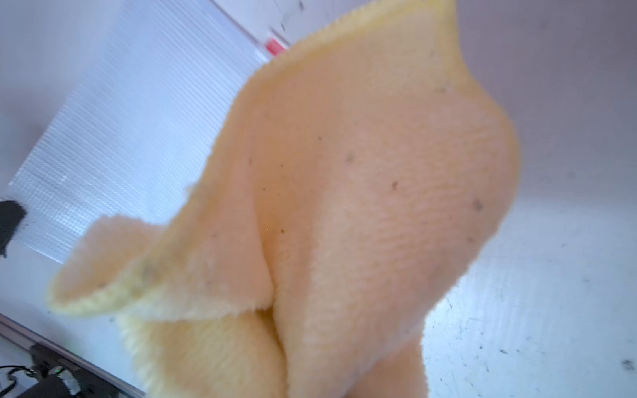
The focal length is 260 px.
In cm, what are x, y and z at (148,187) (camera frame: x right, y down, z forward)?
(-15.1, -0.9, 21.5)

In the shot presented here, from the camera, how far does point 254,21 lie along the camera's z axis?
0.532ft

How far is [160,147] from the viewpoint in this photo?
0.203 meters

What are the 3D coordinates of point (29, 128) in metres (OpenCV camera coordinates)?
(-0.310, -0.071, 0.251)

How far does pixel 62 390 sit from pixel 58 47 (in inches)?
16.15

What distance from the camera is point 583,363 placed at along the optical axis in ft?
0.496

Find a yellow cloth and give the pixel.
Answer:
(354, 195)

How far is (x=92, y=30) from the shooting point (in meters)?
0.200

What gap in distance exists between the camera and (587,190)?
13.6 centimetres

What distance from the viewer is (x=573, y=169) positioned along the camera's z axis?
135 millimetres

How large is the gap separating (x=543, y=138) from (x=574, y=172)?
0.80 inches

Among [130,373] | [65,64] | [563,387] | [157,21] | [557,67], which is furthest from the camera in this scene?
[130,373]

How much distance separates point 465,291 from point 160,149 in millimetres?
237

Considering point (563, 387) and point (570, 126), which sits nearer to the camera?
point (570, 126)

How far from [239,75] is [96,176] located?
0.182 m

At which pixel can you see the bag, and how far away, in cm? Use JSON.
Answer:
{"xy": [142, 114], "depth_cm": 20.2}

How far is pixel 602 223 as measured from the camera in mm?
137

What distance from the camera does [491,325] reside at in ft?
0.526

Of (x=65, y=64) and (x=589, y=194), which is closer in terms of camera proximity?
(x=589, y=194)
